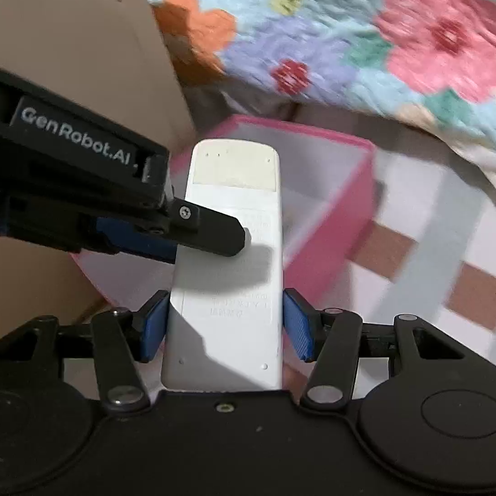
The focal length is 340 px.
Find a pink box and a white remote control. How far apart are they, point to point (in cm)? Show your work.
Pink box: at (326, 169), depth ≈ 40.4 cm
White remote control: at (223, 343), depth ≈ 12.1 cm
Offset across the image ≈ 16.8 cm
Depth offset = 40.4 - 12.1 = 28.3 cm
Straight-line distance = sqrt(offset across the image^2 + depth offset^2) = sqrt(16.8^2 + 28.3^2) = 32.9 cm
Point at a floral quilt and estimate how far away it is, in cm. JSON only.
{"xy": [448, 22], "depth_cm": 25.2}
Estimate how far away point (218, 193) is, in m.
0.16
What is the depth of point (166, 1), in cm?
38.7
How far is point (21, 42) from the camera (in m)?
0.25
